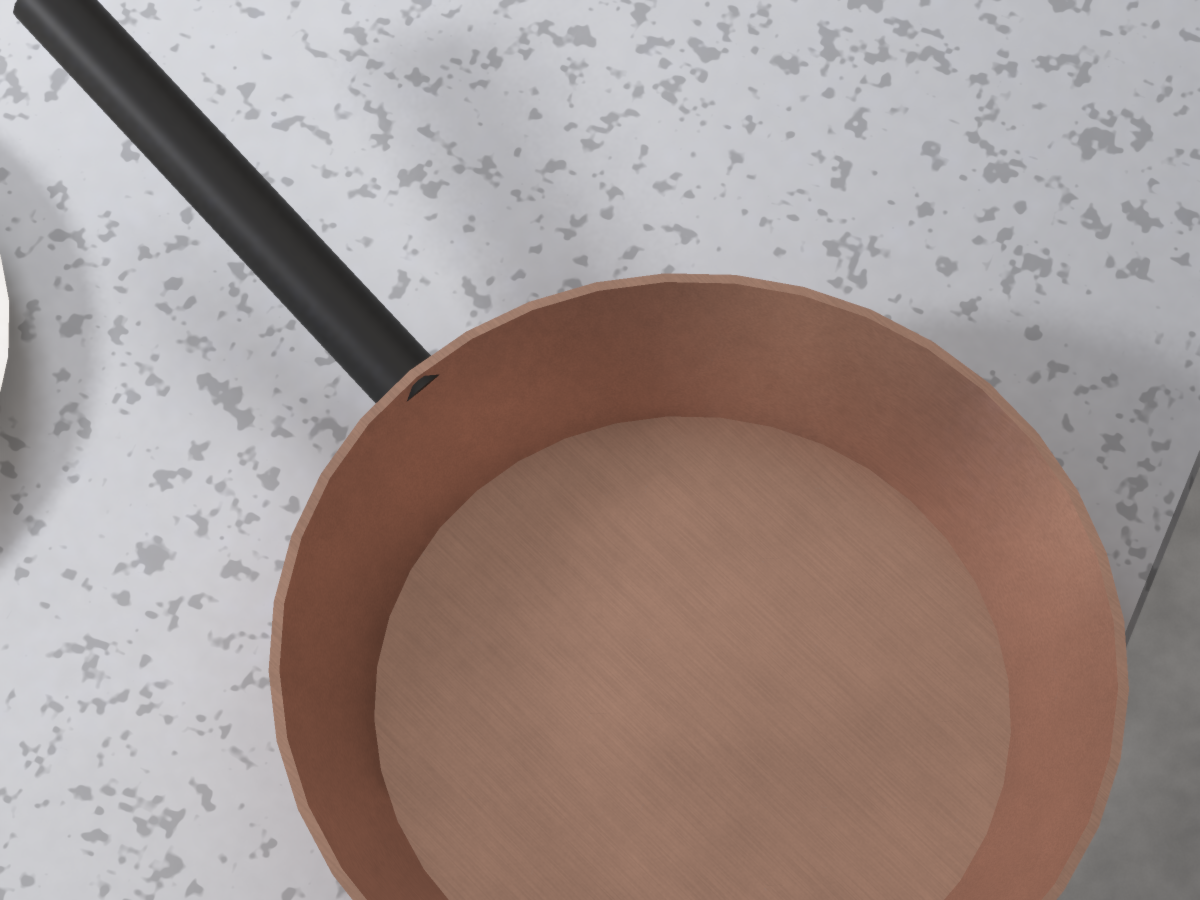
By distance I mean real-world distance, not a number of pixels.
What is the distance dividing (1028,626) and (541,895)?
0.162 meters

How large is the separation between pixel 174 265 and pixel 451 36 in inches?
4.82

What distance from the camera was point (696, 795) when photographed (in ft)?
2.706

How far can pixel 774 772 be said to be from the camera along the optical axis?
828 millimetres

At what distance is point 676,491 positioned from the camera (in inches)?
34.16

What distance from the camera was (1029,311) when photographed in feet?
2.959

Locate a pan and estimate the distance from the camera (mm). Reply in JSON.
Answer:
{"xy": [661, 584], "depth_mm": 854}

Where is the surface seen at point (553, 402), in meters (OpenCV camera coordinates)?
(-0.014, -0.014, 0.867)

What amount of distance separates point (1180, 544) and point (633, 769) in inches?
43.60

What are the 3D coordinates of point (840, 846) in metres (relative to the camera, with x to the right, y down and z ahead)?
(0.069, 0.113, 0.819)

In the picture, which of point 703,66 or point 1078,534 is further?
point 703,66

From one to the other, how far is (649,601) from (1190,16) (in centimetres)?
28.1

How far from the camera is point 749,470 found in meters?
0.871

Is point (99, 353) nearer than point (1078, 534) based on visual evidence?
No

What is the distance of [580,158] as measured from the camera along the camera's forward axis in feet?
3.034

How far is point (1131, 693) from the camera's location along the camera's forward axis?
182.5cm

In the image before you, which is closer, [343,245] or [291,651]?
[291,651]

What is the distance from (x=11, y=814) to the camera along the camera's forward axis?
82.4 centimetres
